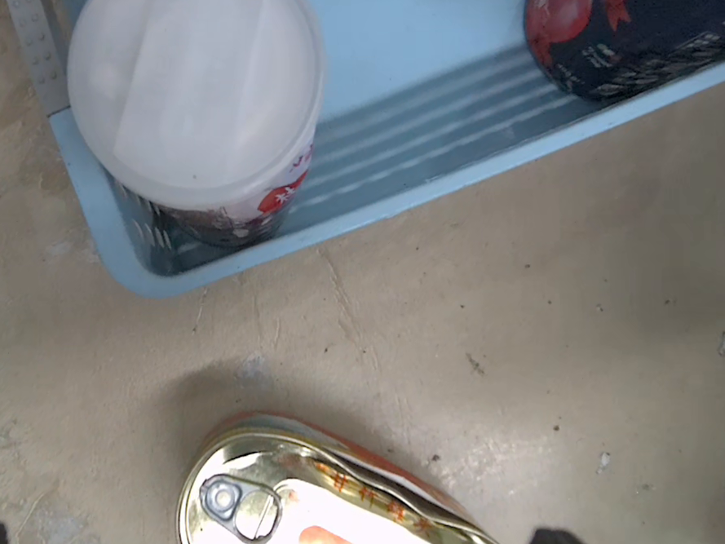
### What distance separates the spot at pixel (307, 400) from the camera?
around 25.3 centimeters

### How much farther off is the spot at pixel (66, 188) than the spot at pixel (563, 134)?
around 3.5 centimeters

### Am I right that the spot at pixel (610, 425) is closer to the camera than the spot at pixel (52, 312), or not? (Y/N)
N

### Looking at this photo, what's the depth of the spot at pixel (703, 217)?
around 29.2 centimeters

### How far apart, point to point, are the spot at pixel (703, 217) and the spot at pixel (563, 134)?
around 13.3 centimeters

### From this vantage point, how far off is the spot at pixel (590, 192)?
around 28.2 centimeters

